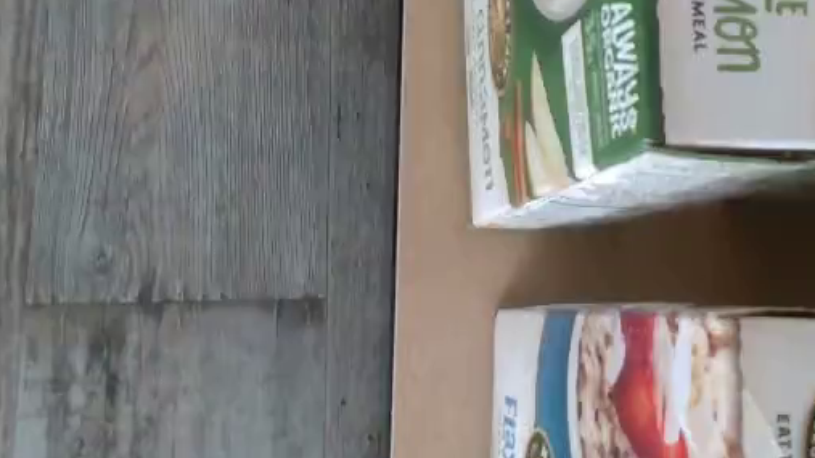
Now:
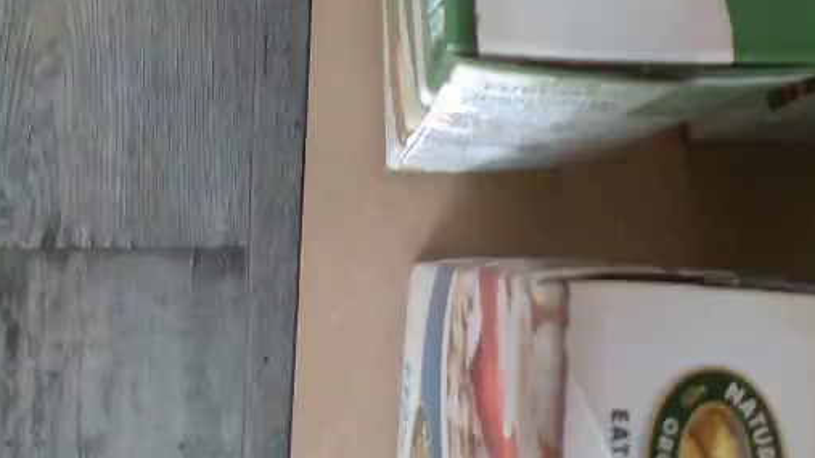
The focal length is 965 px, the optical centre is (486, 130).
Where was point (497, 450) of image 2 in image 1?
[655, 456]
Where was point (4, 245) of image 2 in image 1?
[103, 299]
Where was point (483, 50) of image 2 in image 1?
[668, 141]
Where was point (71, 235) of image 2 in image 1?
[166, 289]
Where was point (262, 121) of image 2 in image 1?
[337, 183]
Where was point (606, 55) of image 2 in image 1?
[758, 144]
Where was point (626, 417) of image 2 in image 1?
[787, 419]
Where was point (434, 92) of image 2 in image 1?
[601, 169]
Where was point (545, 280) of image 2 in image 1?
[720, 316]
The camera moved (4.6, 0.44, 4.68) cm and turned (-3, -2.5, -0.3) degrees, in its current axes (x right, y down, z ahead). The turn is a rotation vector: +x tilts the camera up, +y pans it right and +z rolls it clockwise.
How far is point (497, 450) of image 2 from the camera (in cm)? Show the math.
Same point in image 1: (655, 456)
Lens distortion: small
Corrected for the turn = (655, 456) rotated by (3, 2.5, 0.3) degrees = (694, 404)
Parallax in x = 694 − 497 = 197 px
Pixels from centre = 694 − 486 = 208 px
Depth = (focal length × move right − pixels from centre × move ahead) ÷ parallax = (965 × 4.6 − 208 × 4.68) ÷ 197 = (4439 − 973.44) ÷ 197 = 3465.56 ÷ 197 = 17.6 cm
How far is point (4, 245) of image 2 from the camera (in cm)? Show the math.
Same point in image 1: (103, 299)
Lens distortion: small
Corrected for the turn = (103, 299) rotated by (3, 2.5, 0.3) degrees = (153, 243)
Parallax in x = 153 − 4 = 149 px
Pixels from centre = 153 − 486 = -333 px
Depth = (focal length × move right − pixels from centre × move ahead) ÷ parallax = (965 × 4.6 − (-333) × 4.68) ÷ 149 = (4439 − (-1558.44)) ÷ 149 = 5997.44 ÷ 149 = 40.3 cm
